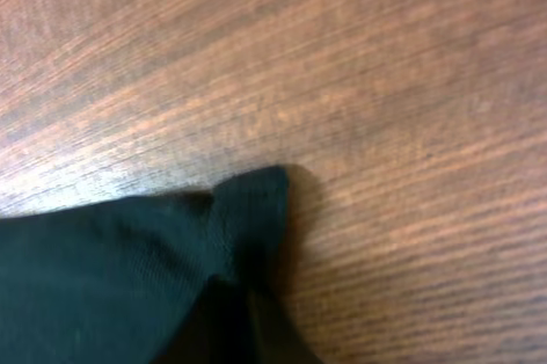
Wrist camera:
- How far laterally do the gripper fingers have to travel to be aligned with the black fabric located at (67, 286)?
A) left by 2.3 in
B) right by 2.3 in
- A
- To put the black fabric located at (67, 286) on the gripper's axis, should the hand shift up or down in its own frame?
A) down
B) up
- A
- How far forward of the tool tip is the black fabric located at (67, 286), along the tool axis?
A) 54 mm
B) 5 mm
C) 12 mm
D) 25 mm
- D
